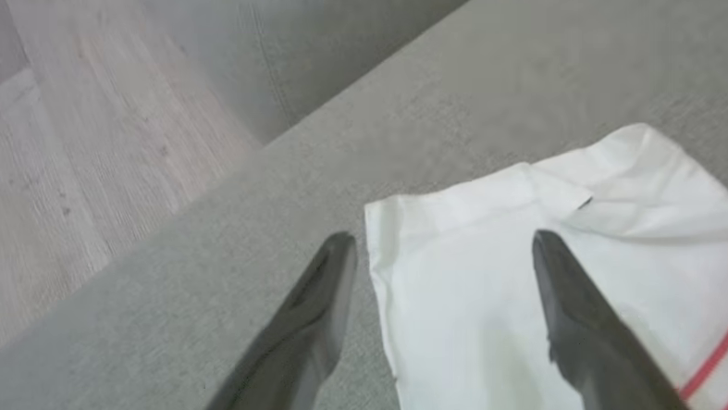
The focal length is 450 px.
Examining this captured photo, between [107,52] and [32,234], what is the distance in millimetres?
322

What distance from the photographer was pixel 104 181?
28.25 inches

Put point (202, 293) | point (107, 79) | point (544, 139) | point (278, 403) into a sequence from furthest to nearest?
point (107, 79)
point (202, 293)
point (544, 139)
point (278, 403)

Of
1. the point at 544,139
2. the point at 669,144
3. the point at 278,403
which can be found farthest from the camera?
the point at 544,139

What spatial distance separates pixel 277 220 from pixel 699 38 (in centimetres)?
20.1

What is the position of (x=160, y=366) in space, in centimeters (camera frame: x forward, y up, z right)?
(18.9, -6.3, -7.8)

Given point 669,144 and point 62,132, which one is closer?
point 669,144

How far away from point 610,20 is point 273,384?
21.1cm

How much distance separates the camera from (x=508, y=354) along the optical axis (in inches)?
5.81

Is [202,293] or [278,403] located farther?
[202,293]

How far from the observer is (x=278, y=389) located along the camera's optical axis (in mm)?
70

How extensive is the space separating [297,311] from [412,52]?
0.175 meters

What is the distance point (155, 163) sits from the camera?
2.315 feet

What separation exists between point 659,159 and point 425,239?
0.307 ft

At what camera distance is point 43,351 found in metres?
0.218

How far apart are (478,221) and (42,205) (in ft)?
2.490

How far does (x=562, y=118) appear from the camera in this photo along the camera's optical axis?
0.179 m

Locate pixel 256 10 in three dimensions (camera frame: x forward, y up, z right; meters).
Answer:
(0.326, 0.134, -0.072)

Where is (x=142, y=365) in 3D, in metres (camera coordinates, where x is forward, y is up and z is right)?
(0.193, -0.063, -0.086)

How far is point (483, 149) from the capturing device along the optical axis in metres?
0.184

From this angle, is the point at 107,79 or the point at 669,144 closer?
the point at 669,144

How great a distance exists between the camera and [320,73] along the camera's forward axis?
348mm

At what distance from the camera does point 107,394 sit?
19.2 centimetres
